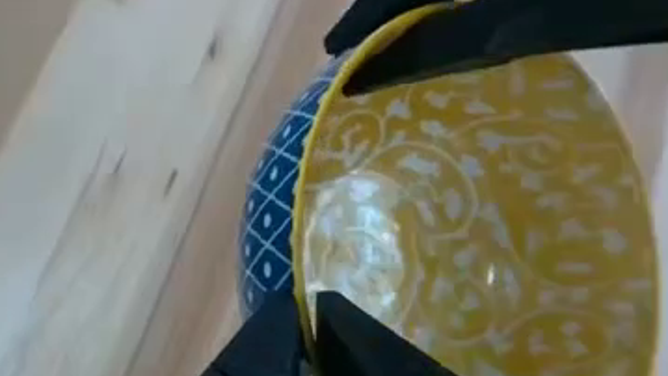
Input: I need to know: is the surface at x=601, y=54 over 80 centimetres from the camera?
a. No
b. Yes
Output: a
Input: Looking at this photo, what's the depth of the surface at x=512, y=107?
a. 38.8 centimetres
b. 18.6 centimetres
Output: b
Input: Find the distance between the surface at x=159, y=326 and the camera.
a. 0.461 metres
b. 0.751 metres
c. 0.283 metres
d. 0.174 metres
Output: c
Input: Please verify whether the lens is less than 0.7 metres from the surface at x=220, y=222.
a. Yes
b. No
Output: a
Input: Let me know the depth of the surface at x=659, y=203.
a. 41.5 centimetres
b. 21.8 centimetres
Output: a
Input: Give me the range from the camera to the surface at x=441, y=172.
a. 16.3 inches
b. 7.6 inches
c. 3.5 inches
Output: b
